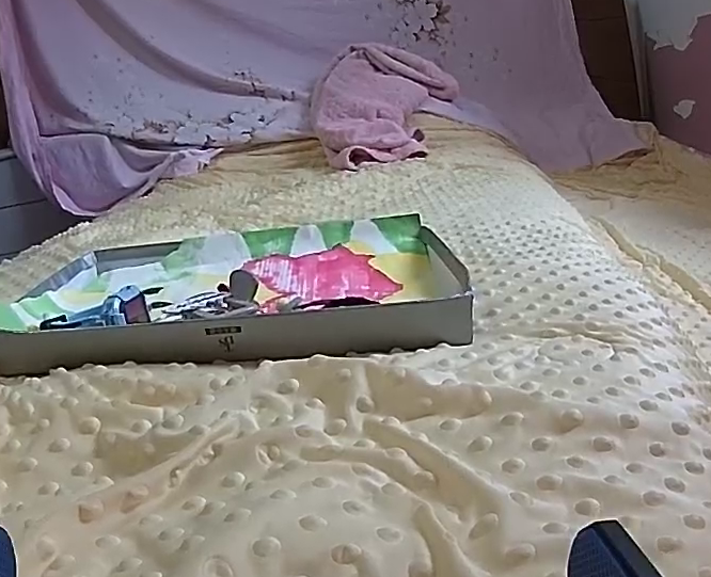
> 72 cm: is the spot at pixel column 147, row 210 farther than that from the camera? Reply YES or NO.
YES
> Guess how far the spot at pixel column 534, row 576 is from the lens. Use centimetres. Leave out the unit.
21.8
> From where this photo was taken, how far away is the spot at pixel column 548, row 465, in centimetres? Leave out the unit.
28.2
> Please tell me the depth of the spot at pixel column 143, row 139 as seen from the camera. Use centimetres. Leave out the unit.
151.6
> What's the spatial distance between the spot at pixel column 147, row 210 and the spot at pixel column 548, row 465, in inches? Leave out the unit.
37.0
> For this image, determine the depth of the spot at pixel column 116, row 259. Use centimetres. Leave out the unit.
65.3
